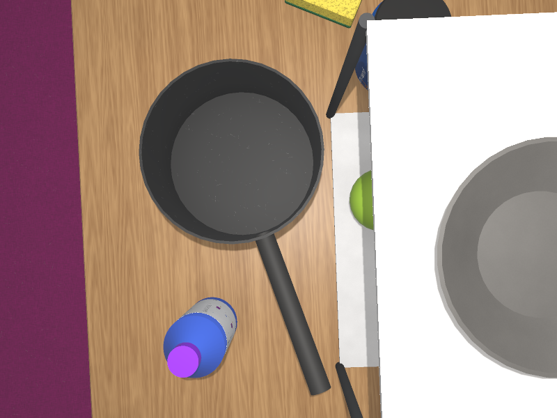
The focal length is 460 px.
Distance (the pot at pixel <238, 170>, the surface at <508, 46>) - 36.3 cm
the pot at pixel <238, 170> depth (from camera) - 60.7 cm
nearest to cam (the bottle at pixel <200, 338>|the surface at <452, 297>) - the surface at <452, 297>
